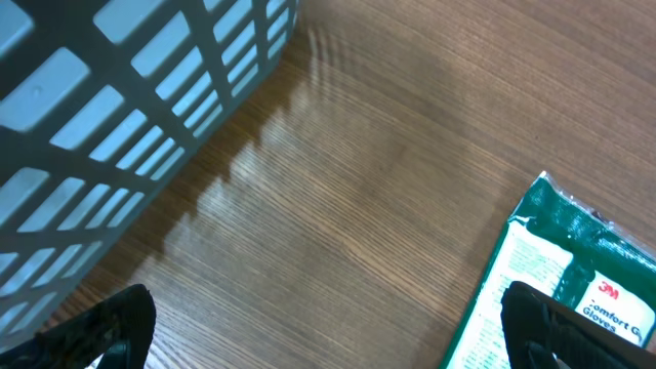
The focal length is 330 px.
Judging by eye, the point at (479, 305) is 249 millimetres from the camera.
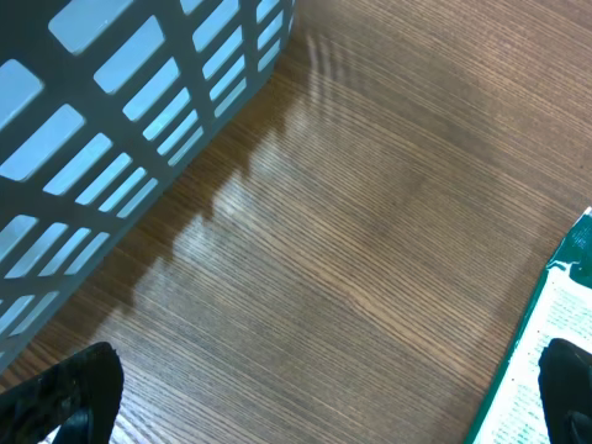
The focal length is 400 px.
Judging by eye, the point at (355, 56) is 286 millimetres from the camera.
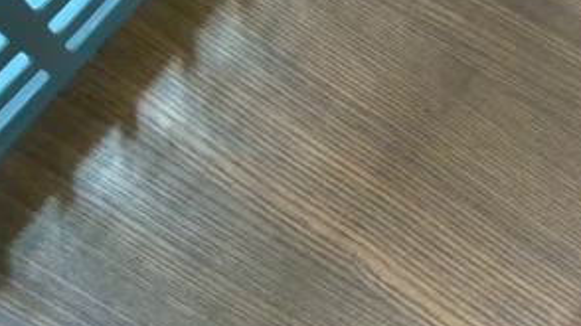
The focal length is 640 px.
Judging by eye, the point at (198, 283) is 254 millimetres from the camera.
